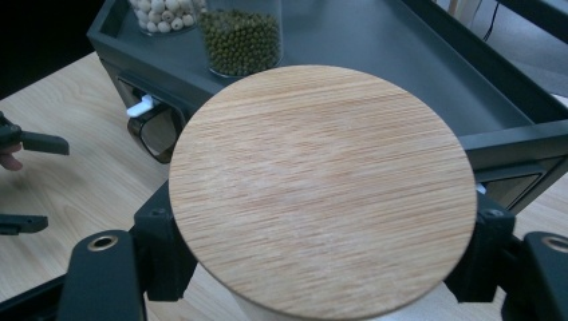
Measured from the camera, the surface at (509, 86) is 7.3 in away.
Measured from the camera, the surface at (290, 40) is 9.9 in away.
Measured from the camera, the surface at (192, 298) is 9.6 in away.
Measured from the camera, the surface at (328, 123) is 2.8 in away.
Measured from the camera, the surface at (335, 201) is 2.4 in away.
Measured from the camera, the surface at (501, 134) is 5.7 in away.
